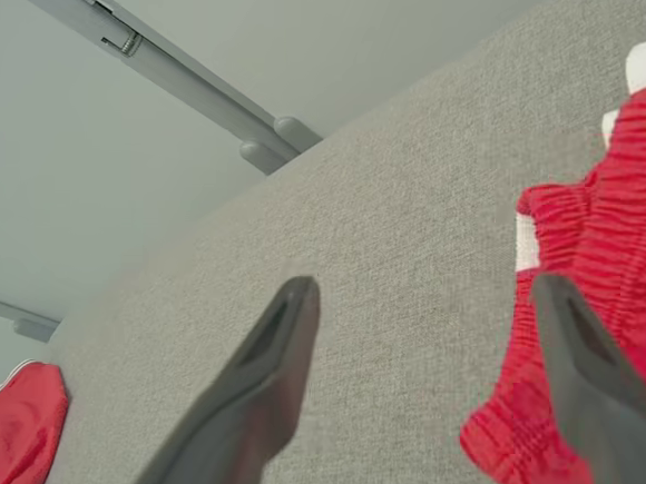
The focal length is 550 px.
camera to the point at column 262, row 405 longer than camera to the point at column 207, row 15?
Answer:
No.
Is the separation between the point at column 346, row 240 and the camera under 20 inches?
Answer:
Yes.
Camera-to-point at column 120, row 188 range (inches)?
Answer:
Around 35.8 inches.
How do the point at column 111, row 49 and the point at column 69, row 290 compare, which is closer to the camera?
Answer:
It's the point at column 111, row 49.
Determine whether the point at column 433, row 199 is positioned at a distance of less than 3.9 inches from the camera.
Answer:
No.
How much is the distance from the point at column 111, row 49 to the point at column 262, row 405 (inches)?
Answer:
I'd say 26.9 inches.
